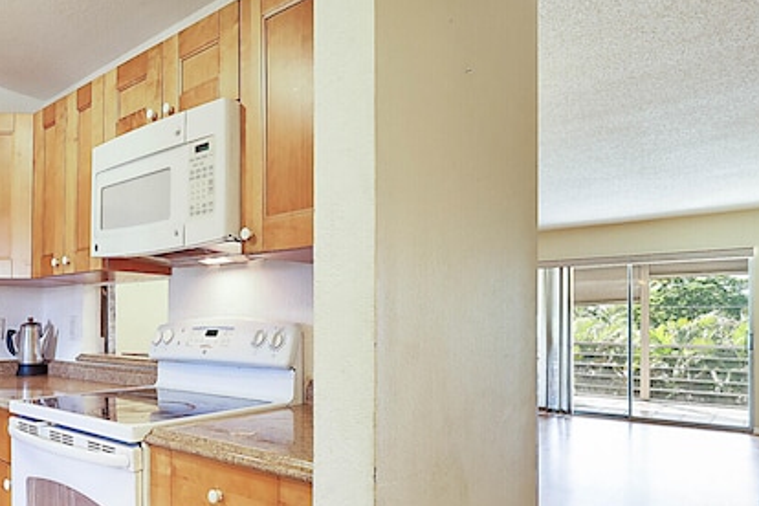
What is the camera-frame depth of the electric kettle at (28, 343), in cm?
301.6
